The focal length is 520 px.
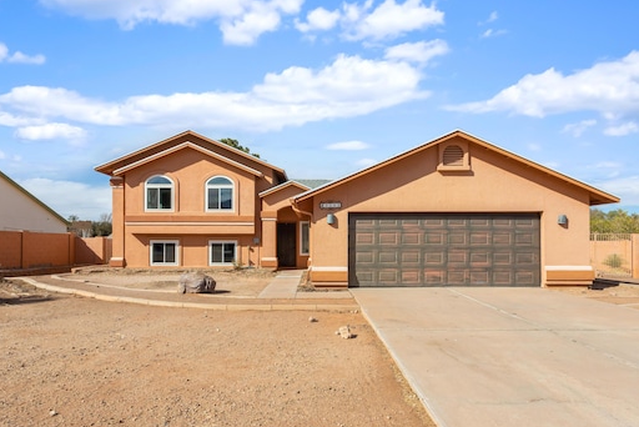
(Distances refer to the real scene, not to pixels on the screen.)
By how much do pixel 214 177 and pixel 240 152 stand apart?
2064 millimetres

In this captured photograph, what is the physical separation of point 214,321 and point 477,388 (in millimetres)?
6767

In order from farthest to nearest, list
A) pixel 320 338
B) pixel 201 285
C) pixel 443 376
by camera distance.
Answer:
pixel 201 285 > pixel 320 338 > pixel 443 376

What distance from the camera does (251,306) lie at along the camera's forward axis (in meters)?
12.7

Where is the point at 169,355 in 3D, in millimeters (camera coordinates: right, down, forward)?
(-2355, 2219, 7966)

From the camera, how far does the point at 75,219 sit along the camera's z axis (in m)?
74.3

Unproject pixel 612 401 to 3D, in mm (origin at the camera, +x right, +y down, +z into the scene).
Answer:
(3026, 1945, 5364)

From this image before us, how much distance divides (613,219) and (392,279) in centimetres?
2958

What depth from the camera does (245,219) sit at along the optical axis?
1004 inches

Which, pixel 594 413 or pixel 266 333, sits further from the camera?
pixel 266 333

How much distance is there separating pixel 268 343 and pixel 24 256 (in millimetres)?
21739

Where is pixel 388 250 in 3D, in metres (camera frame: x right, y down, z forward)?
(2.11, 1.13, 15.77)

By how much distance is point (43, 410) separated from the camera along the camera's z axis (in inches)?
213

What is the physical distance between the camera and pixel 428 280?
15691 mm

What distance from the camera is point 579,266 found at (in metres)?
15.7

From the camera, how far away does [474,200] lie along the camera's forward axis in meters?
15.9

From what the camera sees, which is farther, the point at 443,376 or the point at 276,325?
the point at 276,325

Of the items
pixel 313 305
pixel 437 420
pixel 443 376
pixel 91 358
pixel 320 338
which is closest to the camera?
pixel 437 420

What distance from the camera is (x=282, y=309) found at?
12579 mm

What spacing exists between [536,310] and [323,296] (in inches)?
208

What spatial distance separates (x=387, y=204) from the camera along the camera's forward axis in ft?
51.7

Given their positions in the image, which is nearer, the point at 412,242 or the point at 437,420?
the point at 437,420

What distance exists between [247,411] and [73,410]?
1.88 m
